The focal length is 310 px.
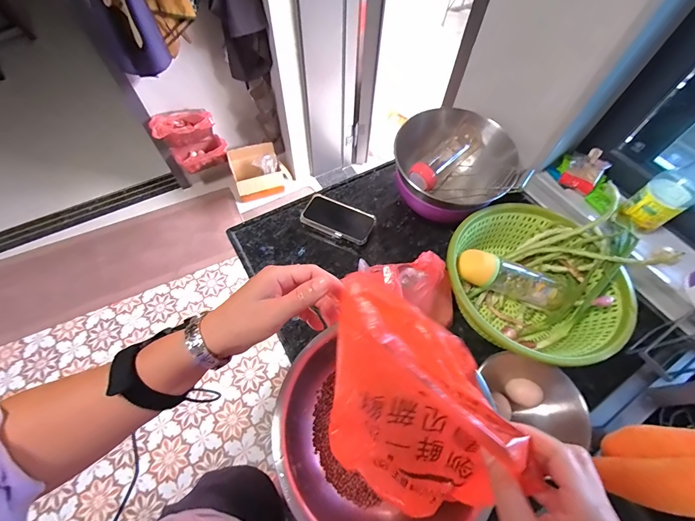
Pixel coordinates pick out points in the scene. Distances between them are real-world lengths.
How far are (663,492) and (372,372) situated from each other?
1.132 feet

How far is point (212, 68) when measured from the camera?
57.35 inches

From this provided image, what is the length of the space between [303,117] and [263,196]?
18.97 inches

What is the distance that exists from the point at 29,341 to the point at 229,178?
1.225m

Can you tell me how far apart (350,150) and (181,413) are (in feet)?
5.260

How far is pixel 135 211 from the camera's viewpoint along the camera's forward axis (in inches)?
71.71

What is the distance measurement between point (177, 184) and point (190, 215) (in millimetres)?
247

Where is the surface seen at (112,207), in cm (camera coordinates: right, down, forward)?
(-135.2, -30.6, 177.8)

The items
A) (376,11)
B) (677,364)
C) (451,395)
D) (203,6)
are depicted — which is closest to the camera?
(451,395)

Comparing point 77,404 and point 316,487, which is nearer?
point 77,404

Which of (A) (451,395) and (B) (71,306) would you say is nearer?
(A) (451,395)

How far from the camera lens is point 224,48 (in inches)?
54.61

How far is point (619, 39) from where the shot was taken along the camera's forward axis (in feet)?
1.452

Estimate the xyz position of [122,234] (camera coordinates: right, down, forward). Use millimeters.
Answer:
(-1206, -141, 1657)

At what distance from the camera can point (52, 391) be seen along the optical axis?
282 mm

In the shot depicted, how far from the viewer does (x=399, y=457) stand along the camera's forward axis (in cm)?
27.9

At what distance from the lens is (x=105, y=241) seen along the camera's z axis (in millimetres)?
1630

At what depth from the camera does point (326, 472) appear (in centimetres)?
44.7

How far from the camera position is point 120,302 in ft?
4.904

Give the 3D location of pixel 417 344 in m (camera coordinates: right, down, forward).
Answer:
(0.059, 0.070, 0.258)

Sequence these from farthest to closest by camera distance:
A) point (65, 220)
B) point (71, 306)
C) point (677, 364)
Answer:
point (65, 220) → point (71, 306) → point (677, 364)

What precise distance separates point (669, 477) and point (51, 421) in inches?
23.30

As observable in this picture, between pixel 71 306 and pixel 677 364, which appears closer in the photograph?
pixel 677 364
